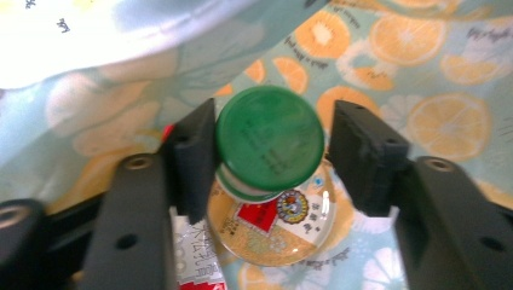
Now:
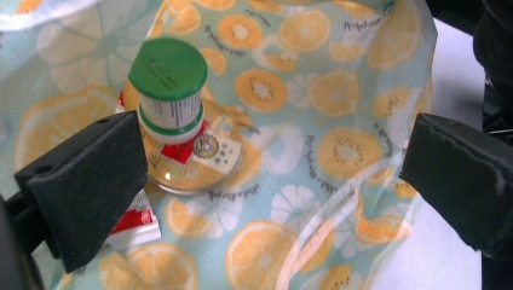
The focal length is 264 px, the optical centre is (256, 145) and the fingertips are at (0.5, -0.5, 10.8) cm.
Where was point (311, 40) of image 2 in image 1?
[415, 49]
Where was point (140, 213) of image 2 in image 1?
[213, 285]
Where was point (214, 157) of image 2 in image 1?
[304, 223]
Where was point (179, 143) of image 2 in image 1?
[261, 202]
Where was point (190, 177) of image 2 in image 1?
[275, 249]
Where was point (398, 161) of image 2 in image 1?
out of view
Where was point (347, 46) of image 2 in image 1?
[471, 62]
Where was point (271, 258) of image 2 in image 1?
out of view
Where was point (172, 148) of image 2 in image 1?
[252, 208]
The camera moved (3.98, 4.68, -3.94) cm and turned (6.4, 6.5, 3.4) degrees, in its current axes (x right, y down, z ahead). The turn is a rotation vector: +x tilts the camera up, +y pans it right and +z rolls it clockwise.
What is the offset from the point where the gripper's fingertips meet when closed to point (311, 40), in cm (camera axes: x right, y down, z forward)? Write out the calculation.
Match in image 1: (415, 49)
Lens distortion: small
Without the rotation = (415, 49) rotated by (-6.4, -6.5, -3.4) degrees = (368, 78)
Parallax in x = 368 - 311 = 57 px
Pixels from centre = 368 - 256 = 112 px
Depth = (focal length * move right - pixels from centre * move ahead) / parallax = (264 * 3.98 - 112 * (-3.94)) / 57 = (1050.72 - (-441.28)) / 57 = 1492 / 57 = 26.2 cm
Right of the camera = (x - centre x) * depth / focal length = (311 - 256) * 26.2 / 264 = 5.5 cm
Down from the camera = (y - centre y) * depth / focal length = (40 - 145) * 26.2 / 264 = -10.4 cm
From the fingertips = (right, down, depth) - fingertips = (5.5, -10.4, 26.2) - (0.5, -0.5, 10.8) = (5.0, -9.9, 15.4) cm
Between the fingers? no
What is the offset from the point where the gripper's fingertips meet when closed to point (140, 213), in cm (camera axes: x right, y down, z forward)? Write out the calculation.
Match in image 1: (213, 285)
Lens distortion: small
Without the rotation = (213, 285) rotated by (-6.4, -6.5, -3.4) degrees = (187, 333)
Parallax in y = 333 - 213 = 120 px
Pixels from centre = 333 - 145 = 188 px
Depth = (focal length * move down - pixels from centre * move ahead) / parallax = (264 * 4.68 - 188 * (-3.94)) / 120 = (1235.52 - (-740.72)) / 120 = 1976.24 / 120 = 16.5 cm
Right of the camera = (x - centre x) * depth / focal length = (140 - 256) * 16.5 / 264 = -7.2 cm
Down from the camera = (y - centre y) * depth / focal length = (213 - 145) * 16.5 / 264 = 4.2 cm
From the fingertips = (right, down, depth) - fingertips = (-7.2, 4.2, 16.5) - (0.5, -0.5, 10.8) = (-7.7, 4.7, 5.7) cm
Between the fingers? no
